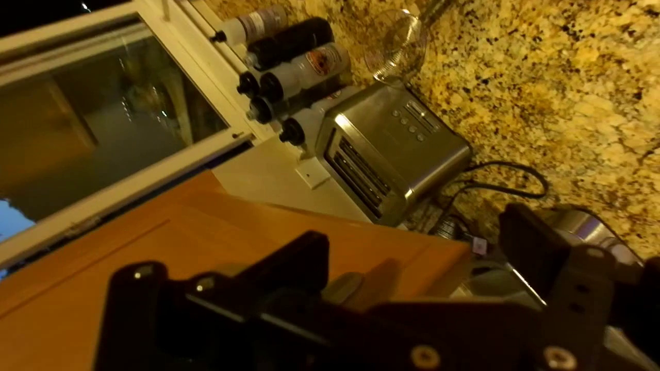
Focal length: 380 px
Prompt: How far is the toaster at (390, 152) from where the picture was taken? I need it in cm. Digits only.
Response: 70.6

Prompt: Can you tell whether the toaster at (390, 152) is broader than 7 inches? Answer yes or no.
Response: yes

